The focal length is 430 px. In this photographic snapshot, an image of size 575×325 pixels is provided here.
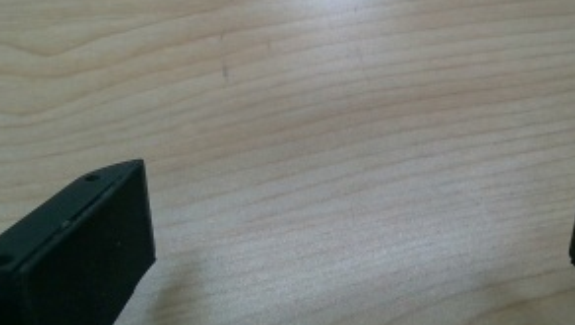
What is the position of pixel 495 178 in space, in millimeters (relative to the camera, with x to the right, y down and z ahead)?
(62, 5, 123)

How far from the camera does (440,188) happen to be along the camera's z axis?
0.12 metres

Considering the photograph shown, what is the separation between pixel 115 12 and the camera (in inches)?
6.45

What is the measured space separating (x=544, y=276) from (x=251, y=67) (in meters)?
0.11

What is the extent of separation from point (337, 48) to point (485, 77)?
53 millimetres

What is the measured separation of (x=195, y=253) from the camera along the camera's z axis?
0.12m

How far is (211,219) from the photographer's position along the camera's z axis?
0.12 meters

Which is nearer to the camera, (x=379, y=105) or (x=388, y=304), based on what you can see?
(x=388, y=304)

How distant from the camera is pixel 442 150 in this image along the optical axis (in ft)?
0.42

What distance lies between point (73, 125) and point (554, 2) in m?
0.18

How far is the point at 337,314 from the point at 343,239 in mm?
19

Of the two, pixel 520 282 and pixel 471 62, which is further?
pixel 471 62

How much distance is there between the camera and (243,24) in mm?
158

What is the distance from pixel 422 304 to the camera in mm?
106

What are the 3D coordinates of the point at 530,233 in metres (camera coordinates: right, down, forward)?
(0.068, 0.020, 0.114)

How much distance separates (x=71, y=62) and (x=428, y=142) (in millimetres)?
123

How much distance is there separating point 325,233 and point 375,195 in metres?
0.02

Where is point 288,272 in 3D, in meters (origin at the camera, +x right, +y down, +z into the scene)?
(0.000, 0.029, 0.112)

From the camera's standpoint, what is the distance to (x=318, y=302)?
0.11 m

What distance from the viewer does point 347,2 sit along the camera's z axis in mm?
163
